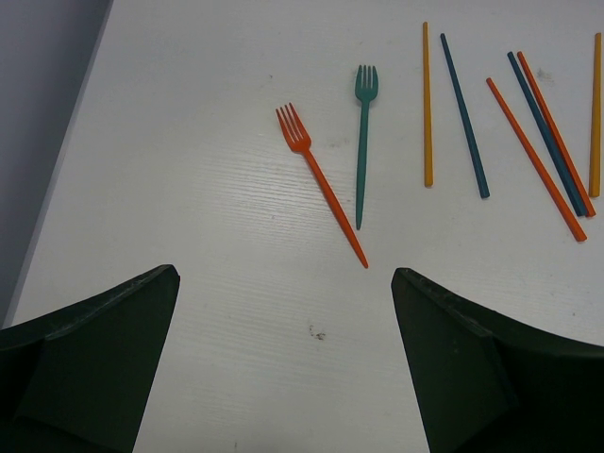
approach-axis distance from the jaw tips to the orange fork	0.180 meters.
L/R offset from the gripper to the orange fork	Right: 0.029 meters.
